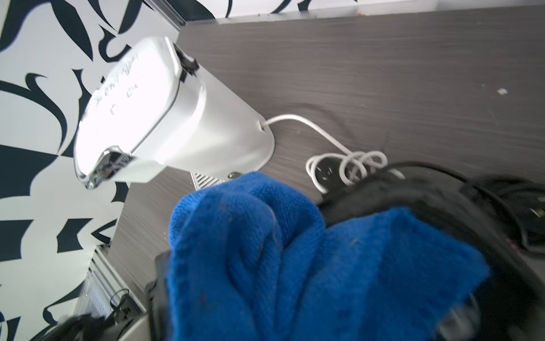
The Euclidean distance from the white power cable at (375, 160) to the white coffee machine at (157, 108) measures 292 mm.
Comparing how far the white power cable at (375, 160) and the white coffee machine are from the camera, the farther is the white power cable.
